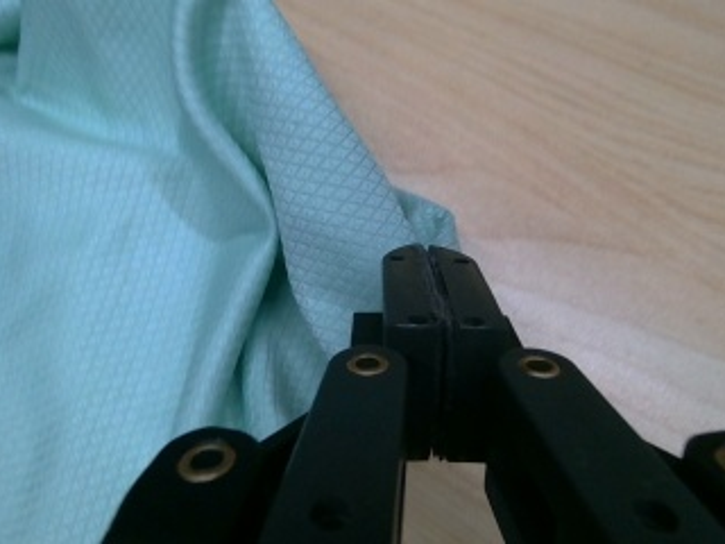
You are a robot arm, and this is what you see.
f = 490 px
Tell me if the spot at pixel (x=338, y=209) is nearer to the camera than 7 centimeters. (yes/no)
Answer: no
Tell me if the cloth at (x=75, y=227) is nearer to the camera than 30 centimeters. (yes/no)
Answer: yes
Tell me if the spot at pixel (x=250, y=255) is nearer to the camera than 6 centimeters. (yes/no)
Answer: no
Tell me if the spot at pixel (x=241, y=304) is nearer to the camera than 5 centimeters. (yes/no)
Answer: no
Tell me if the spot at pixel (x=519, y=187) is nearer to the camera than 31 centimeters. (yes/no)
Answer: yes
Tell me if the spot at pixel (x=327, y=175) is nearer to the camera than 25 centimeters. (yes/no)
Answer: yes
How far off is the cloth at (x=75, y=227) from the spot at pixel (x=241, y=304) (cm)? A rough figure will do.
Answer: 6 centimeters
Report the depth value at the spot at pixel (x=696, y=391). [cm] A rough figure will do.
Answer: 12 centimeters
